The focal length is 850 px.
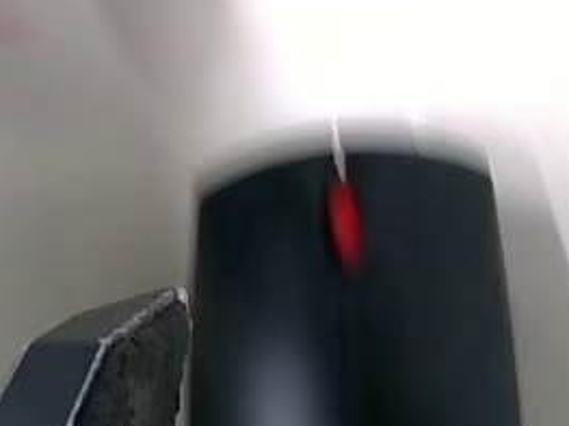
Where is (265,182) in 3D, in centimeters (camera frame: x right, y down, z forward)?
(-0.3, -0.5, 15.0)

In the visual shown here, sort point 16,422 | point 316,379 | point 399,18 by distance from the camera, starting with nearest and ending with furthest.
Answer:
point 16,422 → point 316,379 → point 399,18

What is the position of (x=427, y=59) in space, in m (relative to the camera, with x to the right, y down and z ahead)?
(0.031, -0.033, 0.181)

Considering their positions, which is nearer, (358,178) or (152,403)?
(152,403)

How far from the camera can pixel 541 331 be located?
6.29 inches

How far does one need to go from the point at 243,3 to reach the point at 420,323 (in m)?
0.089

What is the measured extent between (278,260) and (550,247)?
57 mm

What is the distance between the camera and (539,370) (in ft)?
0.518

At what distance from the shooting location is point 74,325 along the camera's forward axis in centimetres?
8.0

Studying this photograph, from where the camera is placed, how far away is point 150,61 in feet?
0.618

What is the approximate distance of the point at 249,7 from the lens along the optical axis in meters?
0.190

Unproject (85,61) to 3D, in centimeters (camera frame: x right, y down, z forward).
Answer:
(-4.3, -3.3, 19.0)

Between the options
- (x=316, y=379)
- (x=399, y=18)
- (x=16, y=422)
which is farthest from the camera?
(x=399, y=18)

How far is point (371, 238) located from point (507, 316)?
3.0cm

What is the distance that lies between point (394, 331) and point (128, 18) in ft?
0.323

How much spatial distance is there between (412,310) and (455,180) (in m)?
0.027

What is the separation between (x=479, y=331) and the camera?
0.139 metres

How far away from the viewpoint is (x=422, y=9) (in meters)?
0.185

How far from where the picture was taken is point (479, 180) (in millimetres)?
154

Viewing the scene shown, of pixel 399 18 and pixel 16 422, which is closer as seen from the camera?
pixel 16 422

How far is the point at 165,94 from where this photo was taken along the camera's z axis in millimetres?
185

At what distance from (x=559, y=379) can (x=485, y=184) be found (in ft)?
0.131
